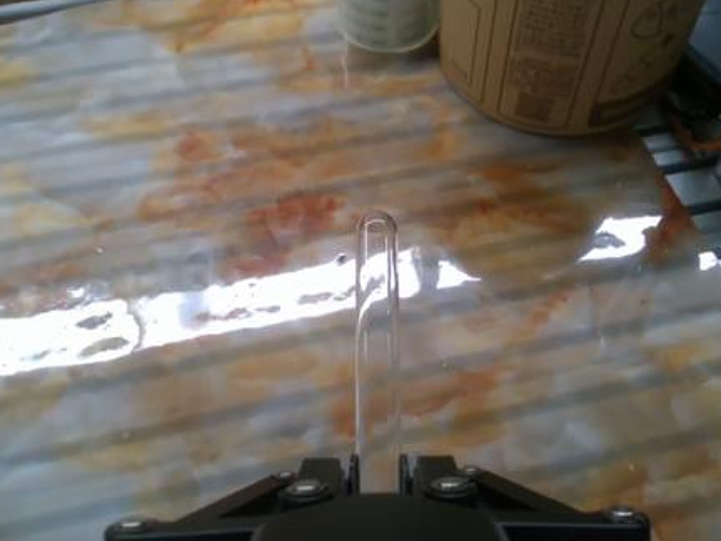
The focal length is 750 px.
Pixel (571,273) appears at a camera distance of 52.7 centimeters.
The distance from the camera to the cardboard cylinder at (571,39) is 50.4 centimeters.
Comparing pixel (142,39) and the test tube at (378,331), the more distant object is pixel (142,39).
